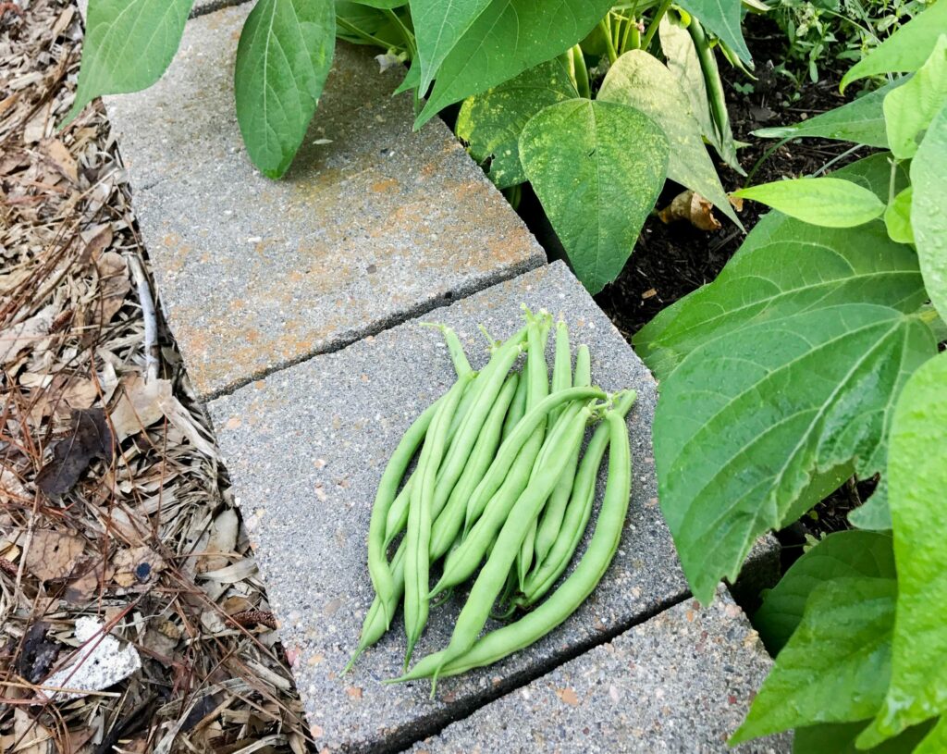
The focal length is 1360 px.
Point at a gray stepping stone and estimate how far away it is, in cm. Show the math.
Position in the image: (303, 224)
Edge pixels: (132, 178), (542, 262)
Apparent size = √((542 − 132)² + (262 − 178)²) = 419 px
Physical size ≈ 21.7 cm
Depth = focal length × physical size / apparent size = 1360 × 21.7 / 419 = 70.4 cm
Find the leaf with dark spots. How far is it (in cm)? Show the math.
Position in the image: (77, 451)
Edge pixels: (45, 492), (104, 412)
Apparent size = √((104 − 45)² + (492 − 412)²) = 99 px
Physical size ≈ 5.3 cm
Depth = focal length × physical size / apparent size = 1360 × 5.3 / 99 = 72.8 cm
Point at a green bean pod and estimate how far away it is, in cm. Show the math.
Position in the image: (424, 517)
Edge pixels: (406, 665), (461, 378)
Apparent size = √((461 − 406)² + (665 − 378)²) = 292 px
Physical size ≈ 11.9 cm
Depth = focal length × physical size / apparent size = 1360 × 11.9 / 292 = 55.4 cm
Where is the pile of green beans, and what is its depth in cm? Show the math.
Position in the image: (500, 500)
Edge pixels: (412, 679), (565, 327)
Apparent size = √((565 − 412)² + (679 − 327)²) = 384 px
Physical size ≈ 15.9 cm
Depth = focal length × physical size / apparent size = 1360 × 15.9 / 384 = 56.3 cm
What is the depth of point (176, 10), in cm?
69.5
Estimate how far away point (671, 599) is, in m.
0.557
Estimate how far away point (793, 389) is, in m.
0.470
